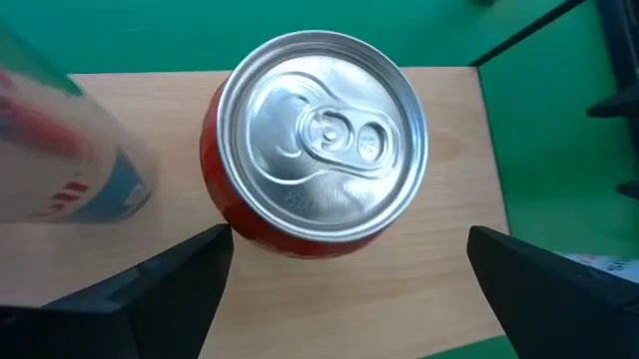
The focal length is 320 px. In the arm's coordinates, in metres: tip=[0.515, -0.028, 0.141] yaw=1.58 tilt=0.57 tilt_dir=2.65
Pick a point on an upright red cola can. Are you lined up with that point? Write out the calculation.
Upright red cola can: at (319, 145)
Where the gripper would land: (281, 234)
Offset right in the picture ~ -0.020 m, after correcting for the viewing angle (in raw pixels, the point is right of the landing spot)
Offset up in the picture ~ 0.023 m
Picture right, in the arm's axes = (cos(yaw), sin(yaw)) = (cos(1.58), sin(1.58)) = (-0.009, 1.000)
Picture up, in the arm's axes = (-sin(yaw), cos(yaw)) = (-1.000, -0.009)
Move = offset right * picture right + offset up * picture up = -0.020 * (-0.009, 1.000) + 0.023 * (-1.000, -0.009) = (-0.023, -0.020) m
Goal = tip + move = (0.515, -0.028) + (-0.023, -0.020) = (0.492, -0.048) m
Length of the move = sqrt((-0.023)**2 + (-0.020)**2) = 0.030 m
Lined up (within 0.02 m)? 0.030 >= 0.02, so no
